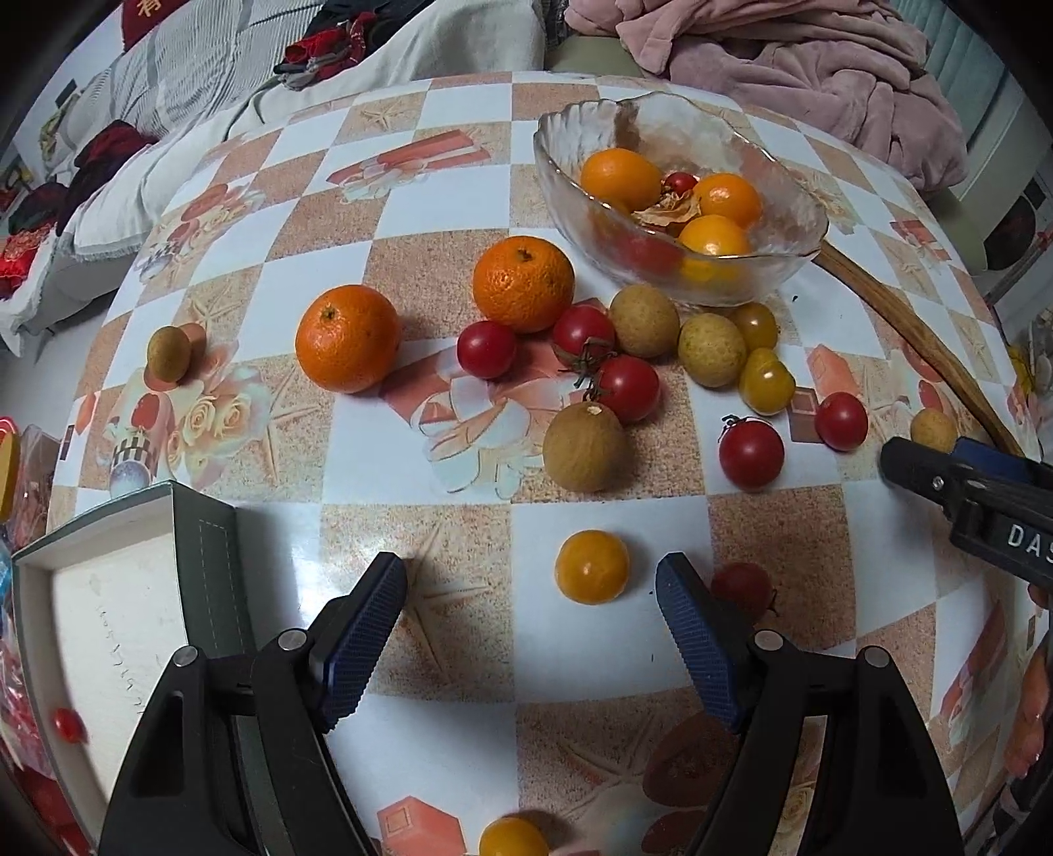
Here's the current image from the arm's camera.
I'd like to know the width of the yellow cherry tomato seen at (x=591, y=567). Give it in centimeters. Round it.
Looks like 2 cm.
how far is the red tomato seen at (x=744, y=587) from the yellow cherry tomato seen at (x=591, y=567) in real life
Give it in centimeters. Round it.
Best guess: 5 cm.
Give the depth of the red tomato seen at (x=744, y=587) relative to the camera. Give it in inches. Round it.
I'd say 4 in.
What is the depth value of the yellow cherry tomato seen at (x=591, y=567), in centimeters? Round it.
It's 11 cm away.
